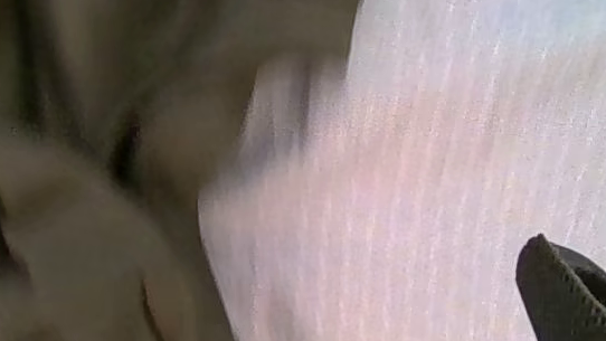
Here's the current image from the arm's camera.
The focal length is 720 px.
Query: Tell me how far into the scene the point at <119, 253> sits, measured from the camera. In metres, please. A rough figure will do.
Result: 0.19 metres from the camera.
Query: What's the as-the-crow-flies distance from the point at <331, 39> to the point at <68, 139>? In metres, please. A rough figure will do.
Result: Just about 0.08 metres.
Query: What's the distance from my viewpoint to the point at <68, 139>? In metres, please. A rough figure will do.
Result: It's 0.19 metres away.
